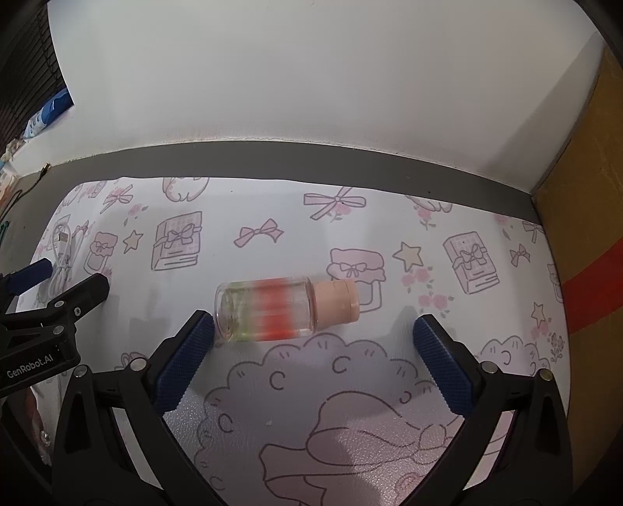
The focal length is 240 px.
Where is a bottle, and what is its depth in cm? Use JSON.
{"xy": [280, 308], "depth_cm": 9.5}
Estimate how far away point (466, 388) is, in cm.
5.7
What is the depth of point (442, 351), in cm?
7.9
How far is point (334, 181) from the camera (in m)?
0.162
